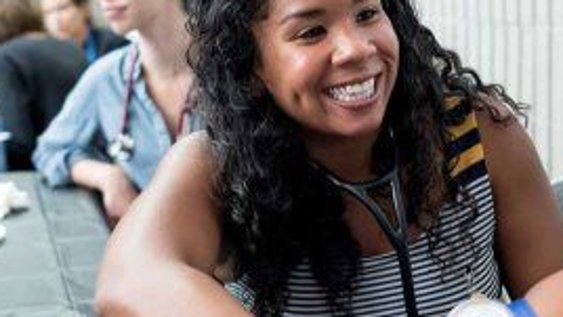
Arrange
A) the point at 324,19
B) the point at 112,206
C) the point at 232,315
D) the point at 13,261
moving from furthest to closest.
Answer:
the point at 112,206, the point at 13,261, the point at 324,19, the point at 232,315

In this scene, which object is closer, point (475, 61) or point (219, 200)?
point (219, 200)

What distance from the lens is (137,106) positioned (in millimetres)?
2458

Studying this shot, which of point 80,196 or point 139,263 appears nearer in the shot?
point 139,263

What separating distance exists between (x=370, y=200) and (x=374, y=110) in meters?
0.15

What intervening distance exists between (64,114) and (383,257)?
1500 mm

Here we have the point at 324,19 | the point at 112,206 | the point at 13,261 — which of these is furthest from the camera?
the point at 112,206

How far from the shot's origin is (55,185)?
2563mm

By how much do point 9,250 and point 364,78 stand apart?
3.49 ft

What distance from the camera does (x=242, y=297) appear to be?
1.41 meters

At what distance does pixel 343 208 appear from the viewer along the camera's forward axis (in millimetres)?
1377

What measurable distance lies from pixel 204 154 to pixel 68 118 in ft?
4.39

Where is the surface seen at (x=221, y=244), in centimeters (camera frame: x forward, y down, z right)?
(134, 13, -9)

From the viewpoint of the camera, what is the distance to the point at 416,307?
1.38 m

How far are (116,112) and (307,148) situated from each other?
1.20m

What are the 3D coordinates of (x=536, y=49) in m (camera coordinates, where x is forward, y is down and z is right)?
(2.29, -0.28, 0.66)

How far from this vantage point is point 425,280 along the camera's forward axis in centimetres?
139

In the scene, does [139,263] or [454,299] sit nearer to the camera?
[139,263]

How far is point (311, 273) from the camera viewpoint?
4.49ft

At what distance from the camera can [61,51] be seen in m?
3.51

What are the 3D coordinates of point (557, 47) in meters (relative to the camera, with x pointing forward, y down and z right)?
(2.20, -0.28, 0.69)

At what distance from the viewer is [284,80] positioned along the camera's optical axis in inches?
51.9

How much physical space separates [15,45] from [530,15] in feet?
6.57
